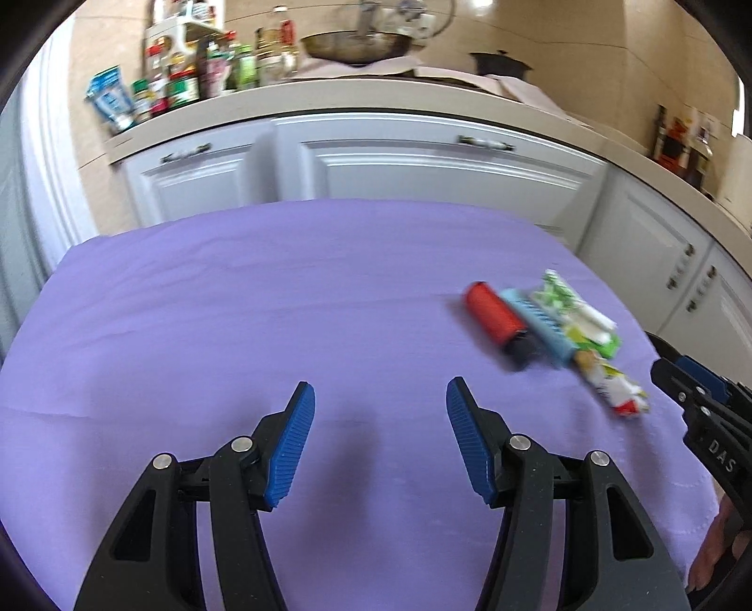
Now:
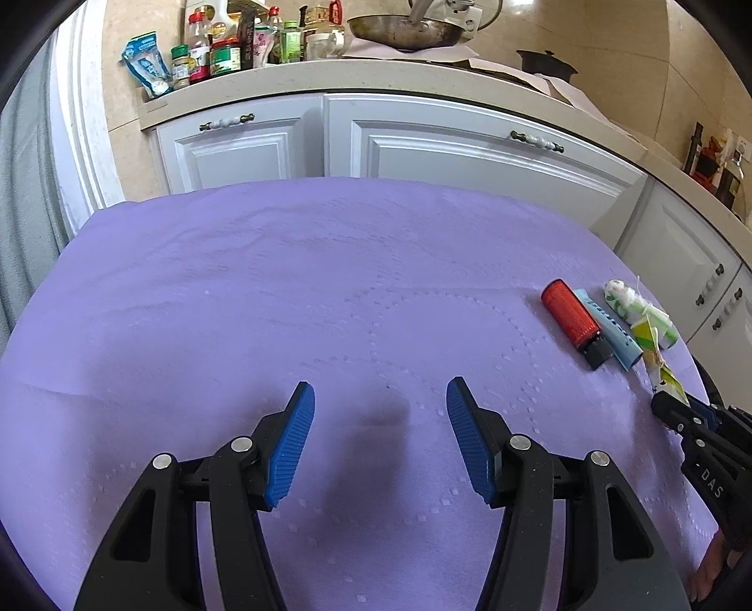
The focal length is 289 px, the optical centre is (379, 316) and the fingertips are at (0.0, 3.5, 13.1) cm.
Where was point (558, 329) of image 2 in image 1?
[481, 331]
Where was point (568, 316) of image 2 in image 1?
[488, 317]
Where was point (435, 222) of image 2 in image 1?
[364, 238]
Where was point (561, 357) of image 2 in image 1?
[480, 359]
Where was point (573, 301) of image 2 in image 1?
[495, 302]
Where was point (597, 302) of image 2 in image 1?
[528, 300]
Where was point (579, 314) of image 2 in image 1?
[501, 314]
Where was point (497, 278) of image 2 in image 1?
[418, 285]
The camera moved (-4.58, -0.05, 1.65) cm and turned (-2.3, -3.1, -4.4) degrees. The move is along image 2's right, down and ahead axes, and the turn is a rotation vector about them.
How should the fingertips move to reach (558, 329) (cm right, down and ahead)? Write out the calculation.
In image 1: (481, 331)
Lens distortion: too large to triangulate
Depth by eye ≈ 17.9 cm
Right of the camera ≈ 12.8 cm
Down from the camera ≈ 1.0 cm
Offset = (right, down, depth) − fingertips = (12.8, 1.0, 17.9) − (0.0, 3.5, 13.1) = (12.8, -2.5, 4.8) cm
If I closed now, would that point be between the fingertips? no
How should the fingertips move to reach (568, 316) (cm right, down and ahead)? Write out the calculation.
In image 1: (488, 317)
Lens distortion: too large to triangulate
Depth by eye ≈ 17.1 cm
Right of the camera ≈ 13.2 cm
Down from the camera ≈ 0.0 cm
Offset = (right, down, depth) − fingertips = (13.2, 0.0, 17.1) − (0.0, 3.5, 13.1) = (13.2, -3.5, 4.0) cm
If I closed now, would that point be between the fingertips? no
